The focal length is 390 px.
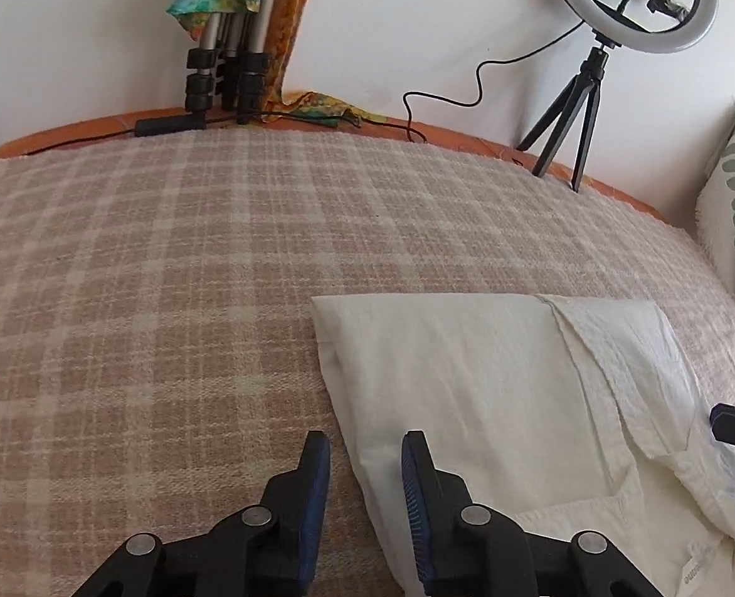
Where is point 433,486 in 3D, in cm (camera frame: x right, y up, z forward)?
(1.7, -4.7, 8.8)

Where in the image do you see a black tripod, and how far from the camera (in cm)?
(589,74), 36.6 cm

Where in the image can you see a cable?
[436,96]

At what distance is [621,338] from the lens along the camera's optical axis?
197mm

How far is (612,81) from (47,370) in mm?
712

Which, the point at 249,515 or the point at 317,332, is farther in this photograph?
the point at 317,332

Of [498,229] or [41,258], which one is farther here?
[498,229]

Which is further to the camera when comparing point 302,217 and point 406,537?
point 302,217

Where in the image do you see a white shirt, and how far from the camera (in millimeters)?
(499,391), 156 millimeters

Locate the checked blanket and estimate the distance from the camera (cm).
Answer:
(123, 303), 16.6 cm

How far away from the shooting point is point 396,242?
249mm

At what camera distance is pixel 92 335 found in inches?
5.87

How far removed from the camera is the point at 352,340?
6.46 inches

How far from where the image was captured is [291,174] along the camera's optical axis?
279 millimetres

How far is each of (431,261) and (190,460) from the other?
181 mm

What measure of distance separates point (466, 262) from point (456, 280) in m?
0.023

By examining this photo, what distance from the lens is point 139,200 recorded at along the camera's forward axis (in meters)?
0.223

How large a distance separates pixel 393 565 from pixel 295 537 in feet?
0.217

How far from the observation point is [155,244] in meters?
0.198

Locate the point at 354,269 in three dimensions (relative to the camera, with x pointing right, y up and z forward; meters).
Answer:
(-0.008, 0.016, 0.220)

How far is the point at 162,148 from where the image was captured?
272 mm
